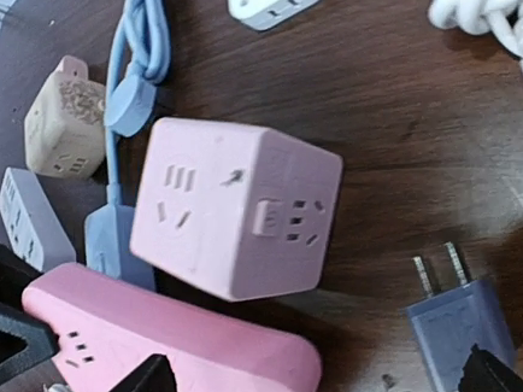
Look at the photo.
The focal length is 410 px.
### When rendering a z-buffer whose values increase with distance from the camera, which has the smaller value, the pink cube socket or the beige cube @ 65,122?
the pink cube socket

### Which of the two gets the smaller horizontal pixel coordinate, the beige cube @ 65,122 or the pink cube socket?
the beige cube

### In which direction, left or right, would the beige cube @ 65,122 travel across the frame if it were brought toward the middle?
right

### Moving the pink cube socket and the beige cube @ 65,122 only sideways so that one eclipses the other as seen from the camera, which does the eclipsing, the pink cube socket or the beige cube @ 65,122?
the pink cube socket

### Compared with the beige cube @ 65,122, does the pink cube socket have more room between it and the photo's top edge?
yes

